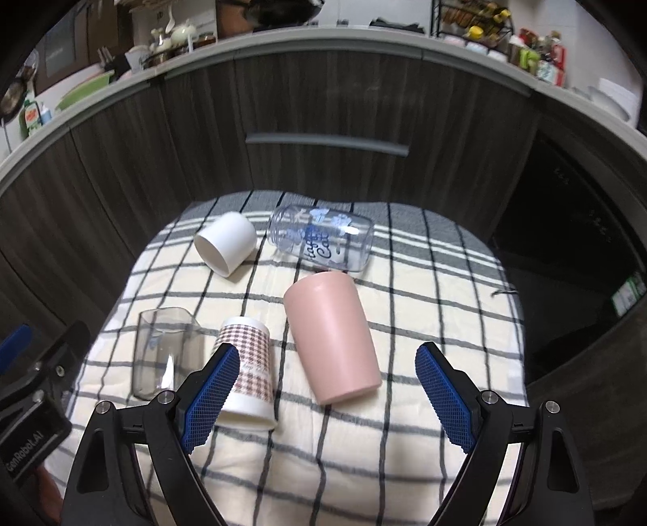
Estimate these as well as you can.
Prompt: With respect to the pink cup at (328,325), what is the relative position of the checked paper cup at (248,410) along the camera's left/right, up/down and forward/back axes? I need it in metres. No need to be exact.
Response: left: 0.06 m / down: 0.06 m / back: 0.05 m

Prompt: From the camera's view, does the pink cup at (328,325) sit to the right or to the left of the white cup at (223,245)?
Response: right

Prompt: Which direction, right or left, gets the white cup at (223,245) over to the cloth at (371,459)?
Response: right

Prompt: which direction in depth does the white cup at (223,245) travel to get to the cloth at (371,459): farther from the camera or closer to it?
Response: closer

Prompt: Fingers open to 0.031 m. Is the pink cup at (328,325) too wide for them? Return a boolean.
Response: true

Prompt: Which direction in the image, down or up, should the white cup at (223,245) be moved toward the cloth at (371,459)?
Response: down

